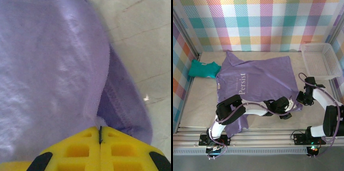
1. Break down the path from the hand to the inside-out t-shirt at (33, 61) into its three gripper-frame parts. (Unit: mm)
left by 52 mm, then up by 31 mm, then forward by 44 mm
